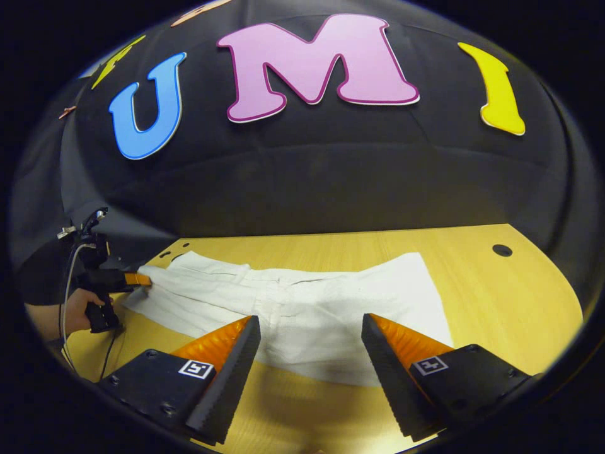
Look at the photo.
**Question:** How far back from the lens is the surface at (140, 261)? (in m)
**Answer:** Looks like 0.503 m.

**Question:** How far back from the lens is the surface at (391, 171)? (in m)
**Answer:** Looks like 0.370 m.

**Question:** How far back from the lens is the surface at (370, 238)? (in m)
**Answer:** Looks like 0.475 m.

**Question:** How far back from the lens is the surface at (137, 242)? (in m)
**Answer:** Looks like 0.564 m.

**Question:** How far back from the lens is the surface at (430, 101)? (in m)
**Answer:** Looks like 0.260 m.

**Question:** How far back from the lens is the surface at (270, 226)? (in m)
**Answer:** Looks like 0.514 m.

